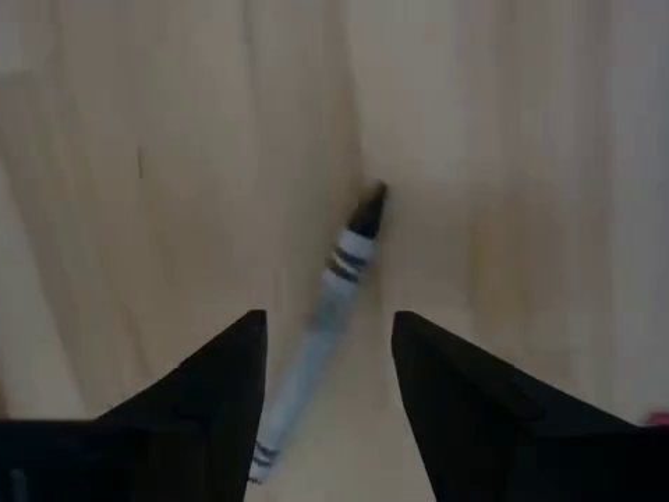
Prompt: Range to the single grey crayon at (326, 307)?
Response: 11.7cm

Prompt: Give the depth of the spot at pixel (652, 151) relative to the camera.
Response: 10.8cm

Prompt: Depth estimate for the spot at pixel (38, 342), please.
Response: 11.9cm

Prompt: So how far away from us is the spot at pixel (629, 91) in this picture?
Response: 10.4cm

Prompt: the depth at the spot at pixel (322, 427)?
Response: 12.6cm

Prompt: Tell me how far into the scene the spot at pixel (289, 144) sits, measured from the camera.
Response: 10.6cm

